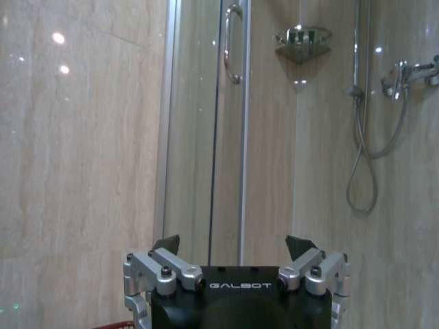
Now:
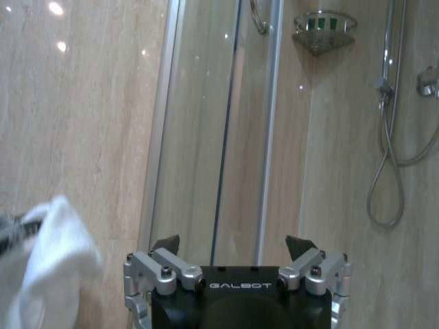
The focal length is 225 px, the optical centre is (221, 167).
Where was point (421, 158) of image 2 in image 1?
[389, 150]
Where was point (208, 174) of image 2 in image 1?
[208, 184]
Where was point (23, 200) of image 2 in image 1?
[64, 225]
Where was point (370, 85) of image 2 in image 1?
[345, 88]
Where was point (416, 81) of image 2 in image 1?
[381, 85]
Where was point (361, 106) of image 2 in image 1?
[338, 108]
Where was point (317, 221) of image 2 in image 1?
[307, 213]
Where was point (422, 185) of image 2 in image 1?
[391, 173]
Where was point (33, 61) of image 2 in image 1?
[64, 117]
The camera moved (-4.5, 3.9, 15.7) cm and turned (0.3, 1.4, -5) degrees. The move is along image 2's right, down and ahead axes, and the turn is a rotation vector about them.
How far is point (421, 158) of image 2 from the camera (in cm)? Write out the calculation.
In image 1: (389, 150)
Lens distortion: small
Without the rotation = (389, 150) rotated by (-0.3, -1.4, 5) degrees = (381, 166)
Parallax in x = 381 - 421 = -40 px
Pixels from centre = 381 - 221 = 160 px
Depth = (focal length * move right - pixels from centre * move ahead) / parallax = (225 * (-4.5) - 160 * 15.7) / (-40) = (-1012.5 - 2512) / (-40) = -3524.5 / (-40) = 88.1 cm
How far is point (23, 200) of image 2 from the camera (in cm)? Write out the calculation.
In image 1: (64, 225)
Lens distortion: small, but non-square pixels can throw off triangulation
Depth ~ 58.7 cm
